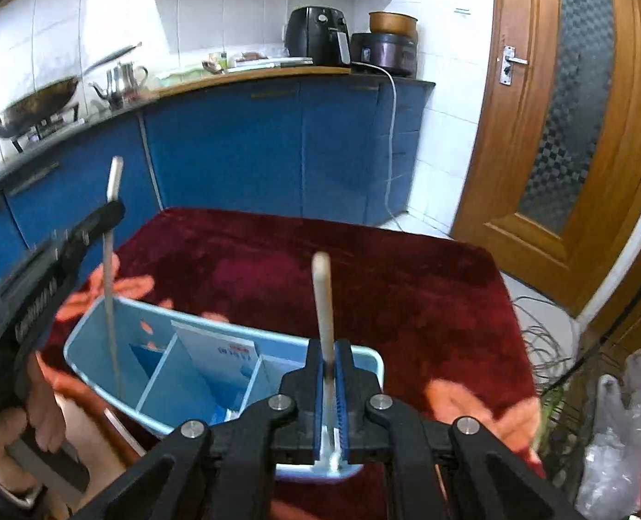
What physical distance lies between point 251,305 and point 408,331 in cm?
16.4

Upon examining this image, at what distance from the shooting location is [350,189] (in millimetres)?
1148

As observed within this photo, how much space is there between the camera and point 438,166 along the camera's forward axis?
4.331ft

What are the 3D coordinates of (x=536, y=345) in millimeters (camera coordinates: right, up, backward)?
(896, -341, -878)

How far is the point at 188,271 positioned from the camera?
1.072 ft

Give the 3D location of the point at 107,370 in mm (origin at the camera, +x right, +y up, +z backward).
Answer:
(-160, -79, -154)

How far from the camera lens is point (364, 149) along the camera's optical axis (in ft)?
3.506

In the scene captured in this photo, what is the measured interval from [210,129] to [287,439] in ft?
2.378

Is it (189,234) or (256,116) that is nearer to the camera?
(189,234)

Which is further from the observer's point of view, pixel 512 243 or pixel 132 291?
pixel 512 243

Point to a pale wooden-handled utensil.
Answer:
(324, 297)

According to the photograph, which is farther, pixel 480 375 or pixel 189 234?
pixel 189 234

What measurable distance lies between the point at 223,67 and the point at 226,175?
514 mm

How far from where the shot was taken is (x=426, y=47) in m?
1.018

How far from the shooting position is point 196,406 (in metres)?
0.176

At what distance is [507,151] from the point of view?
0.939 meters

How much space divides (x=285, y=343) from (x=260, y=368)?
0.081 feet

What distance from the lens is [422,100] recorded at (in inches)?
45.37
